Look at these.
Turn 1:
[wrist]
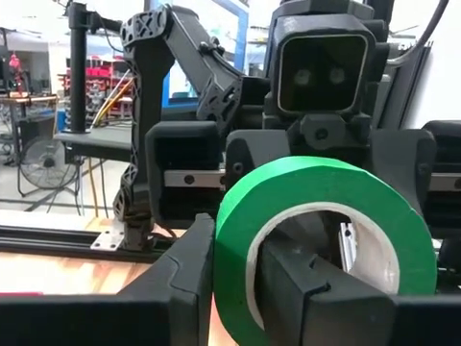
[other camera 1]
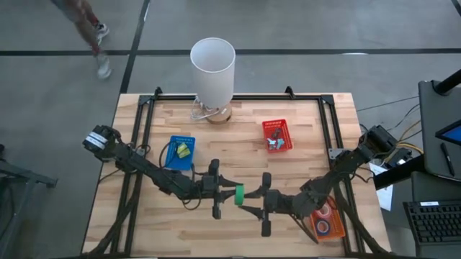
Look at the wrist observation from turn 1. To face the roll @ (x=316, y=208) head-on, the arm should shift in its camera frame up.
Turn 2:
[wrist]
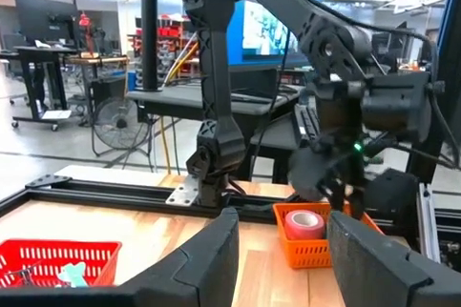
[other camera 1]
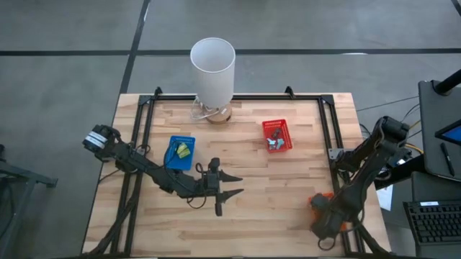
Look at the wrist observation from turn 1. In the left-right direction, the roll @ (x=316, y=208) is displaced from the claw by 2 centimetres right.
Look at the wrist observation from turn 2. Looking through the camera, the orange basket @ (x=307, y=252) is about 44 centimetres away.
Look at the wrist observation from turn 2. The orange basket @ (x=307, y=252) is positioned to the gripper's right.
